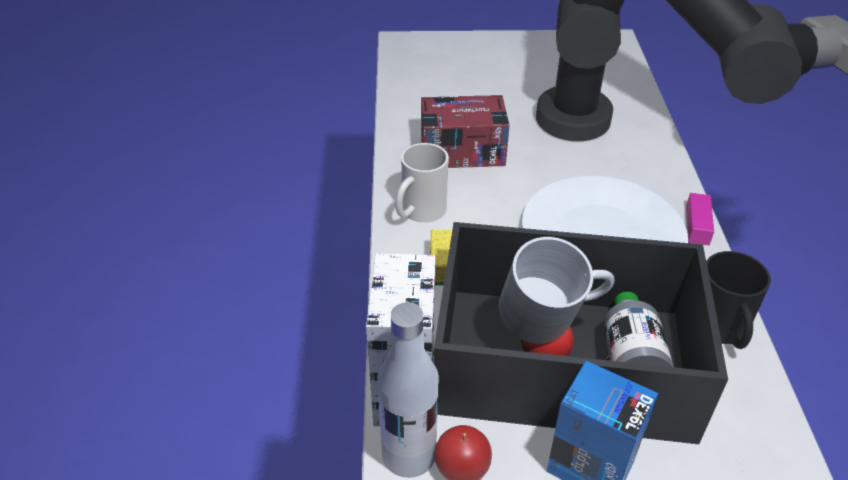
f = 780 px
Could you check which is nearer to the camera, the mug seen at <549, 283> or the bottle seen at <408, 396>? the bottle
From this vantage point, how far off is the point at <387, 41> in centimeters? 152 centimetres
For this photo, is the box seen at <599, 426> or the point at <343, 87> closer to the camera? the box seen at <599, 426>
